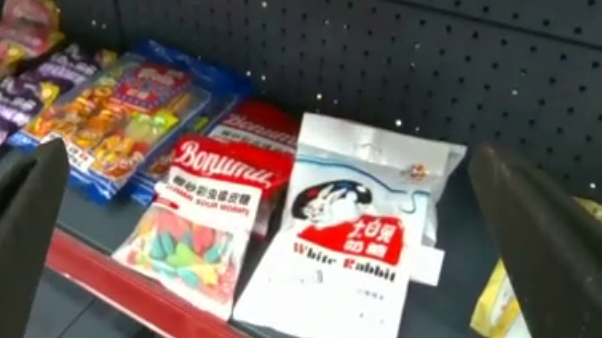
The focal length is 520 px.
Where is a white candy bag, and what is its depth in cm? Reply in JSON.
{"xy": [350, 247], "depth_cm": 44.3}
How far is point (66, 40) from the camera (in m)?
0.781
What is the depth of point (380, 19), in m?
0.509
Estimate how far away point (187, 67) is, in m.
0.648
